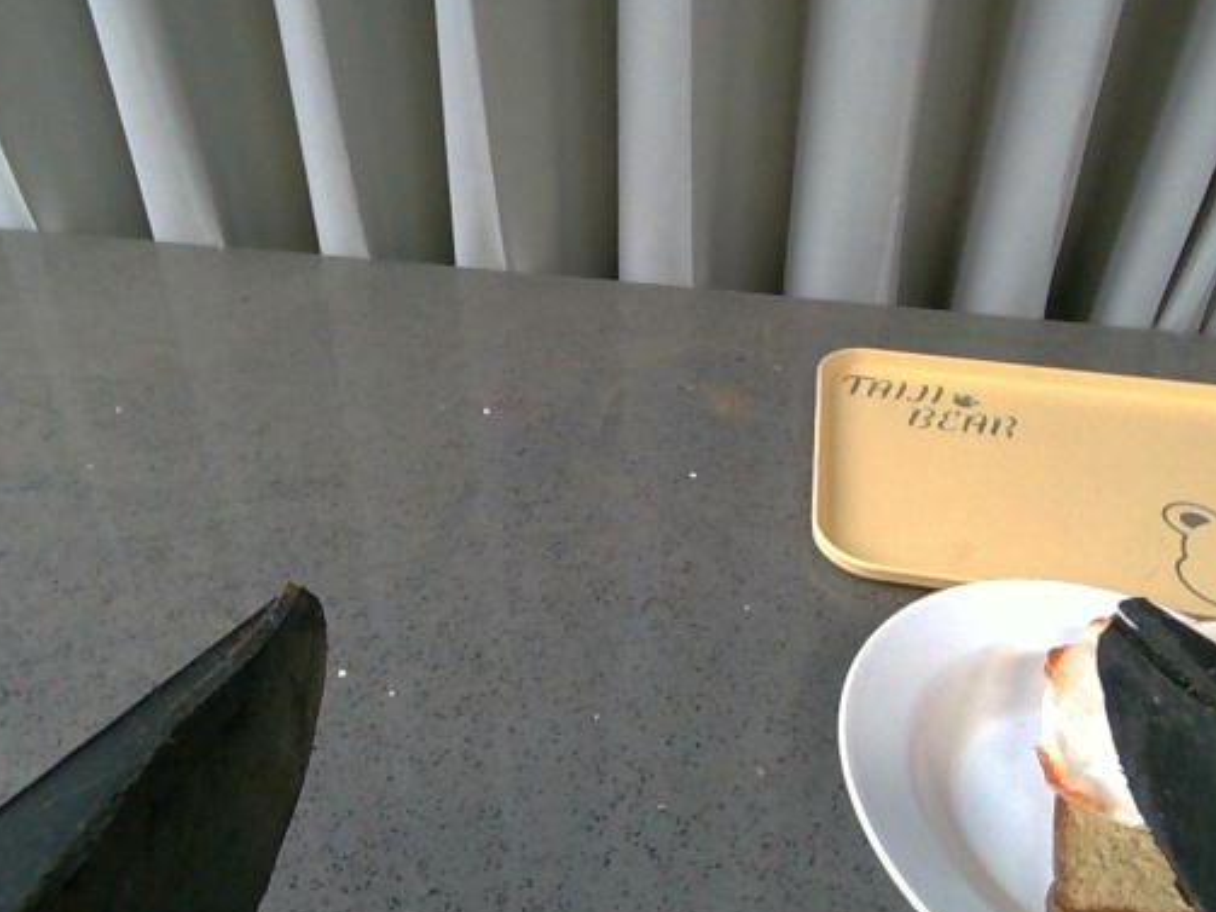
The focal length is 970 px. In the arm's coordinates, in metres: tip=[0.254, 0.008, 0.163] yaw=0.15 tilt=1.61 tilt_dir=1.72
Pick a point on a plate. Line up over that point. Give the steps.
Plate: pixel (934, 755)
Going straight down, the gripper lands: below the image
Gap right in the image ≈ 0.121 m
Gap up in the image ≈ 0.186 m
Image right, in the arm's axes = (cos(yaw), sin(yaw)) = (cos(0.15), sin(0.15)) = (0.989, 0.149)
Image up, in the arm's axes = (-sin(yaw), cos(yaw)) = (-0.149, 0.989)
Move = gap right × image right + gap up × image up = 0.121 × (0.989, 0.149) + 0.186 × (-0.149, 0.989) = (0.092, 0.202) m
New position = tip + move = (0.254, 0.008) + (0.092, 0.202) = (0.346, 0.210) m
Length of the move = √(0.092² + 0.202²) = 0.222 m
Lined up to begin with (within 0.02 m)? 0.222 ≥ 0.02, so no
